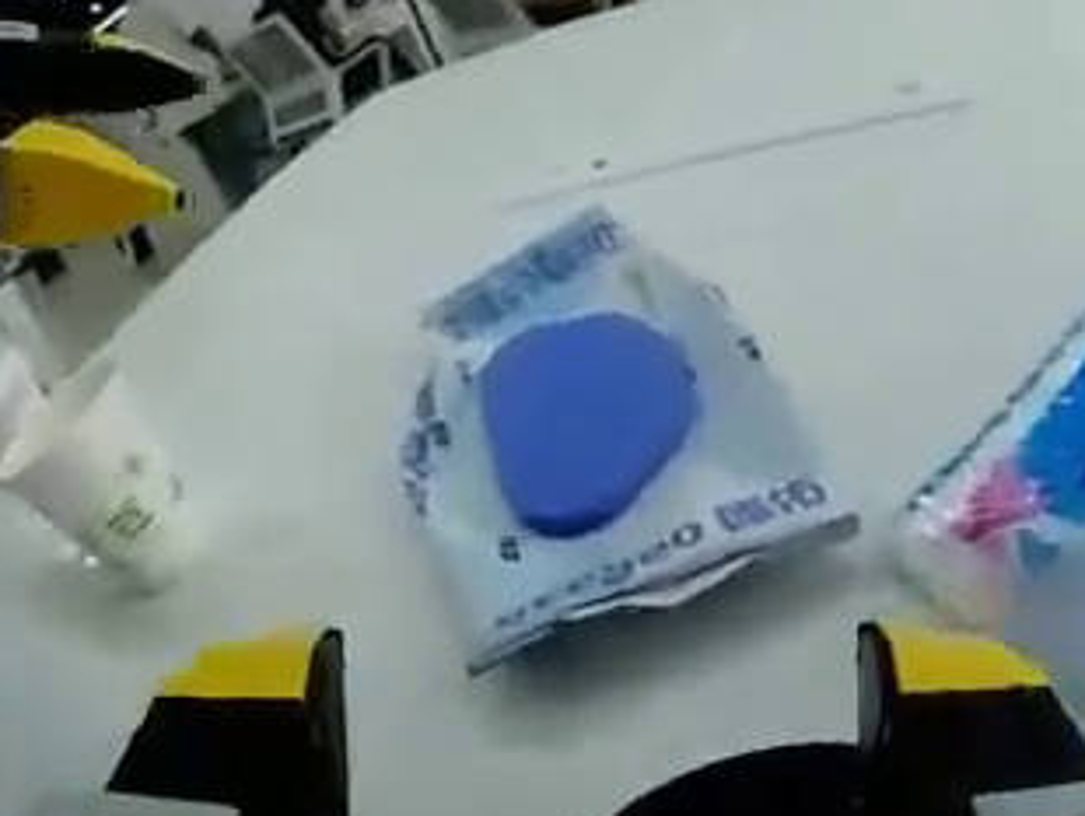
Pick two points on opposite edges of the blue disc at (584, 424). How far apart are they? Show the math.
Real size ~ 7.2 cm
Endpoints: (493, 447), (696, 396)
Size in pixels = sqrt((696 - 493)**2 + (447 - 396)**2) = 209 px
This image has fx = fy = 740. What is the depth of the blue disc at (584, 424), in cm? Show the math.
Depth = focal length * real size / size in pixels = 740 * 7.2 / 209 = 25.5 cm
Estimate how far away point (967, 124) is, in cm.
34.2
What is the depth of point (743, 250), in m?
0.321
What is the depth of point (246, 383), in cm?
39.6
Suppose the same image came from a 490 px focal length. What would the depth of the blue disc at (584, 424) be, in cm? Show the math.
Depth = focal length * real size / size in pixels = 490 * 7.2 / 209 = 16.9 cm
